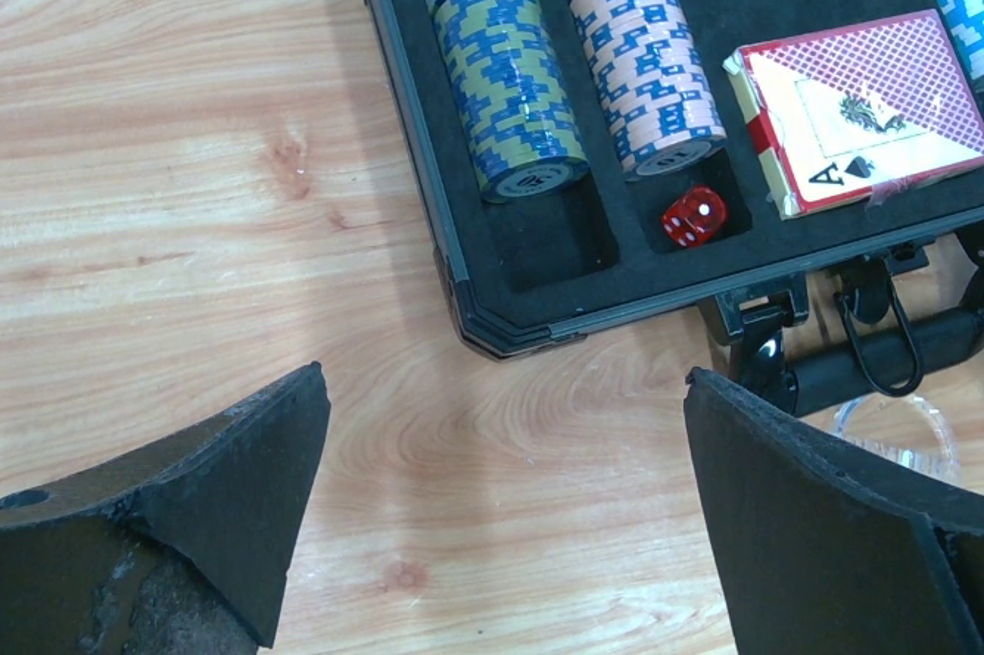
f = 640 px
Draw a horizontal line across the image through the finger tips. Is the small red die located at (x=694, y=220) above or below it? above
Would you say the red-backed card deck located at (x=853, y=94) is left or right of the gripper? right
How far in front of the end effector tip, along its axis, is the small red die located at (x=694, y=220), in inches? 3.6 in
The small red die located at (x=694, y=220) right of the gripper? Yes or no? yes
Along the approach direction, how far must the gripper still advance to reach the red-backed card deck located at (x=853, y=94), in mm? 130 mm
